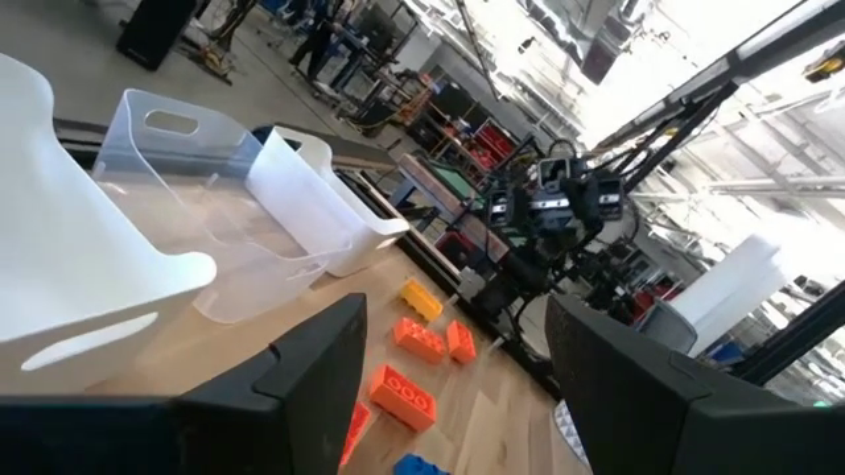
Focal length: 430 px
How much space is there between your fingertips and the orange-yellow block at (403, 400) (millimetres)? 300 millimetres
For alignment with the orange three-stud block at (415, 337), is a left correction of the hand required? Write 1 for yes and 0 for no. 1
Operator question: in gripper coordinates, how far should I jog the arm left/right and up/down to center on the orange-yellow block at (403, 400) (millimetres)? 31 millimetres left, then 208 millimetres down
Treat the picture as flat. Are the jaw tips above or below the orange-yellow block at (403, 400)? above
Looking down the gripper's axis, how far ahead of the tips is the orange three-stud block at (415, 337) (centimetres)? 33.1 centimetres
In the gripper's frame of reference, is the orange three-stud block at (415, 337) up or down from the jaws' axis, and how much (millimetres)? 217 millimetres down
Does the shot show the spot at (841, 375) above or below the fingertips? below
